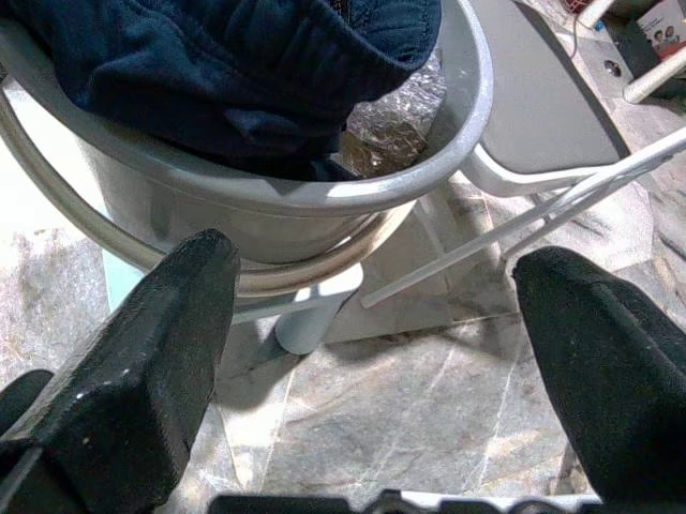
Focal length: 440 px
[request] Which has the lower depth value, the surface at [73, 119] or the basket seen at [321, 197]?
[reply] Should be the surface at [73, 119].
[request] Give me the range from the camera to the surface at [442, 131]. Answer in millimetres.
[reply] 319 millimetres from the camera.
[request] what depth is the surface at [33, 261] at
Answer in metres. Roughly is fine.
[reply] Looks like 0.72 metres.
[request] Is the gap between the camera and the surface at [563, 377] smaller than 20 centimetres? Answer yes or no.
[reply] yes
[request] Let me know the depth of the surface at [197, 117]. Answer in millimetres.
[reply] Maybe 172 millimetres.
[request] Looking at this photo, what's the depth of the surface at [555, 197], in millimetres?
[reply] Its depth is about 688 millimetres.
